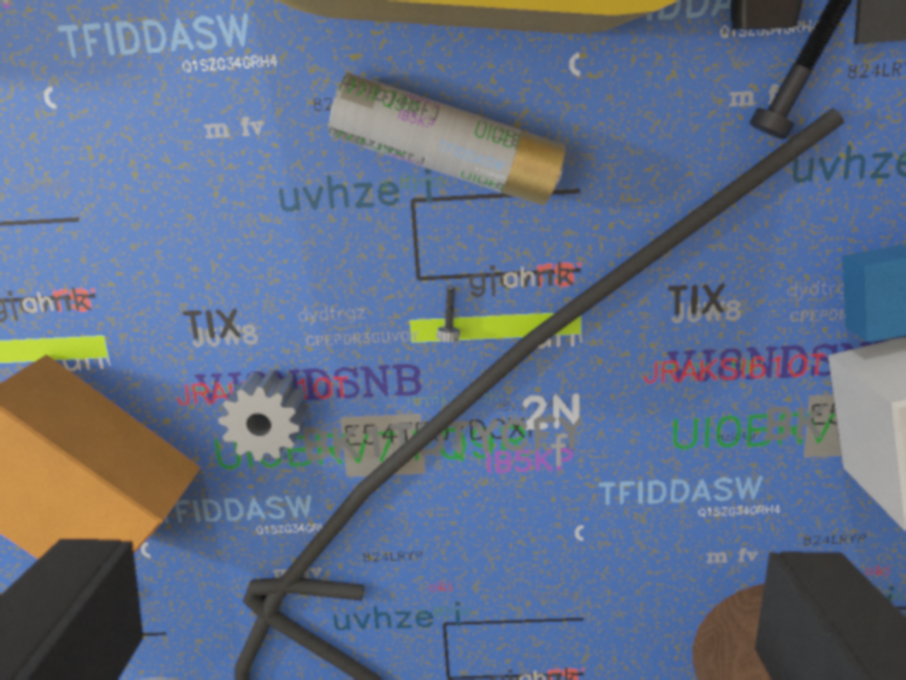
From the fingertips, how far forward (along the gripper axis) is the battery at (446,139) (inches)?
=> 5 inches.
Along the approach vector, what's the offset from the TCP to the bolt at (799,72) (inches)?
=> 5 inches.
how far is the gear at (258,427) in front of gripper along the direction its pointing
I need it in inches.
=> 5 inches.
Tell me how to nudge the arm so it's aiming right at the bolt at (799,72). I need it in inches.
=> 4 inches right and 3 inches up.
